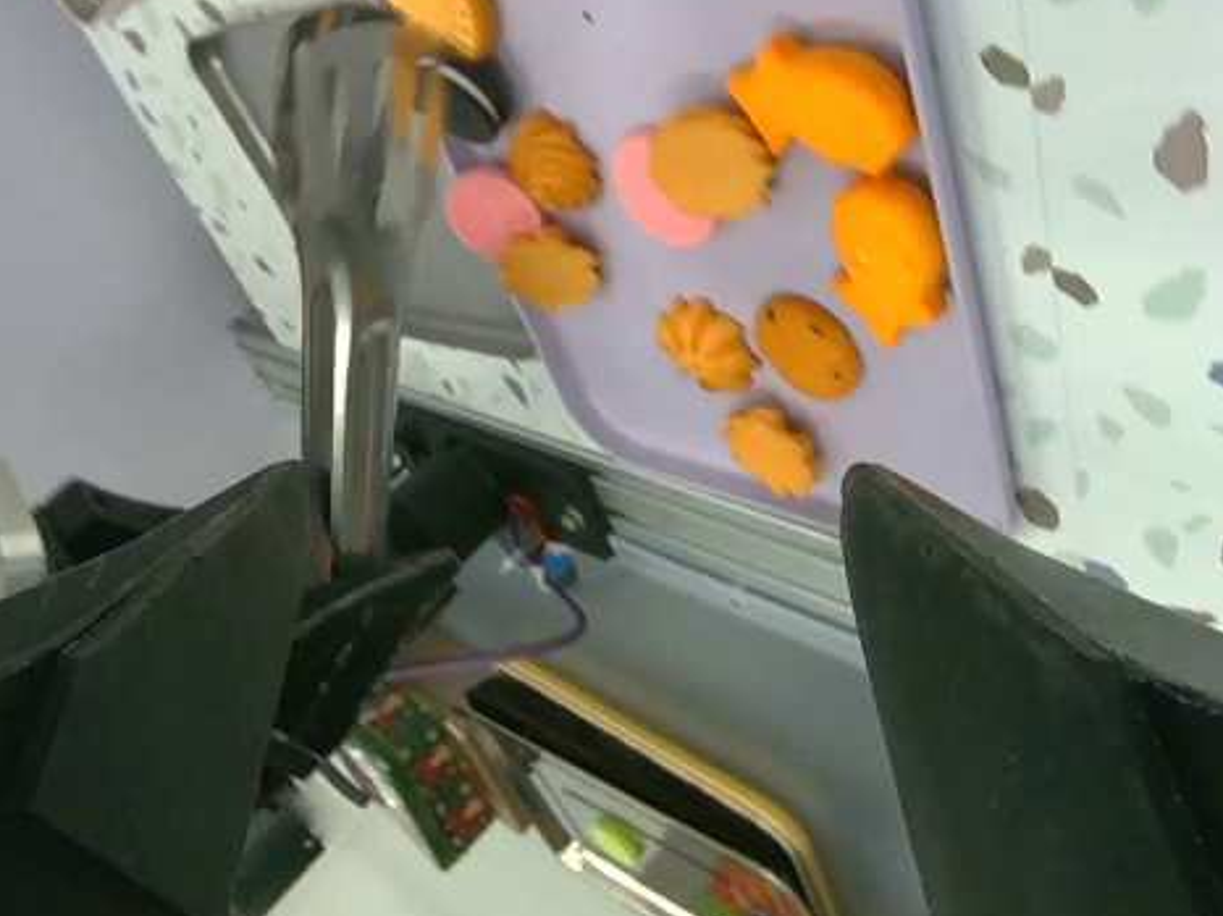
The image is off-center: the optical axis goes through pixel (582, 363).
### Determine the vector, in cm, from the camera's origin to the orange flower cookie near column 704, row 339, with components along x right, y up, z backward.
(4.6, 0.9, -39.0)

